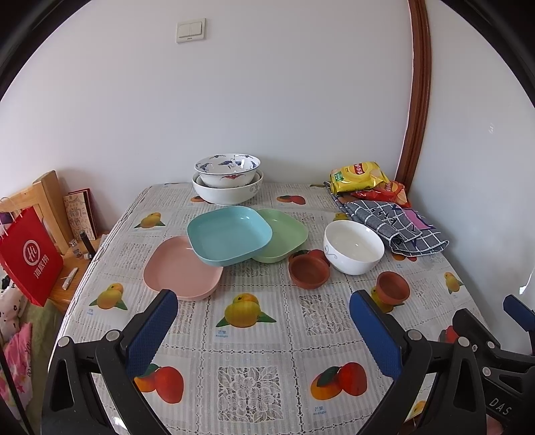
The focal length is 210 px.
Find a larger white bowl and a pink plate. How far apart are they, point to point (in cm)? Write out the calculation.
Larger white bowl: pixel (227, 193), depth ≈ 47.8 cm
Pink plate: pixel (177, 271), depth ≈ 34.4 cm
Offset across the image ≈ 17.8 cm
Depth offset = 47.8 - 34.4 = 13.4 cm
Total distance = √(offset across the image² + depth offset²) = √(17.8² + 13.4²) = 22.3 cm
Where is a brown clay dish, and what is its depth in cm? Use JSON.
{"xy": [309, 271], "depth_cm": 35.4}
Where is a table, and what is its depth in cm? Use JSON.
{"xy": [254, 338], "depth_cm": 26.3}
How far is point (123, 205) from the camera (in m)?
0.665
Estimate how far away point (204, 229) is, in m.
0.391
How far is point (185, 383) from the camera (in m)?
0.197
